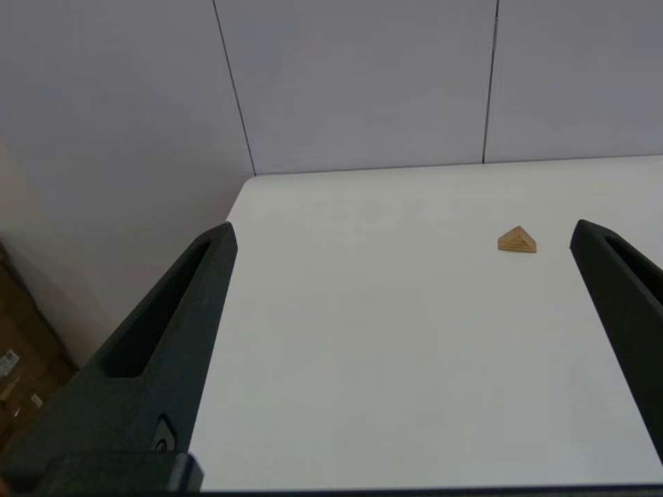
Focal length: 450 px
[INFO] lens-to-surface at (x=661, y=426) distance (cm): 8
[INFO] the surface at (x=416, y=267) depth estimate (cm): 55
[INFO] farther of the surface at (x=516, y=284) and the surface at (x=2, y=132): surface at (x=2, y=132)
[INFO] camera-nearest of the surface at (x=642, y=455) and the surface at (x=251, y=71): surface at (x=642, y=455)
